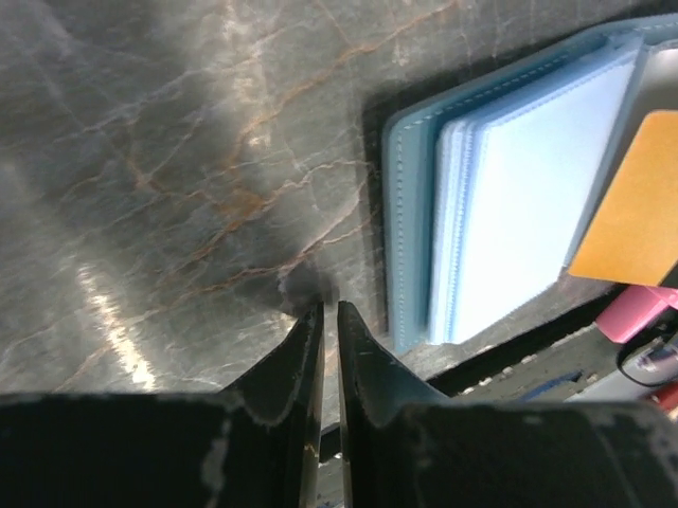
Prompt: From the camera, how far is the spot at (75, 220)? In millimeters, please. Format: JSON
Response: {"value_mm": 94}

Prompt: In terms of depth, which comes first from the camera: the spot at (360, 272) or the spot at (374, 52)? Format: JSON
Response: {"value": "spot at (374, 52)"}

Prompt: Estimate the camera's range to the spot at (626, 214). In millimeters, please. Format: JSON
Response: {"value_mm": 163}

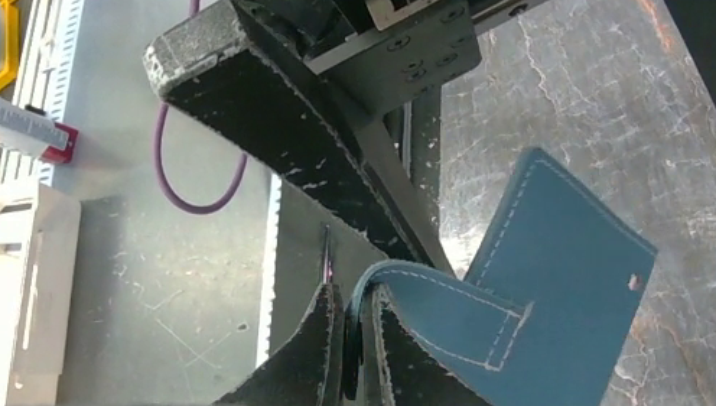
Prompt: From the camera, how far is the spot at (433, 70)? In millimeters, please. Format: JSON
Response: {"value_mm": 181}

Prompt: In terms of depth, which comes first from the camera: the spot at (139, 152) or the spot at (494, 51)? Format: JSON
Response: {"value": "spot at (494, 51)"}

Prompt: Estimate the camera's range to the spot at (549, 15). In millimeters, please. Format: JSON
Response: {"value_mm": 472}

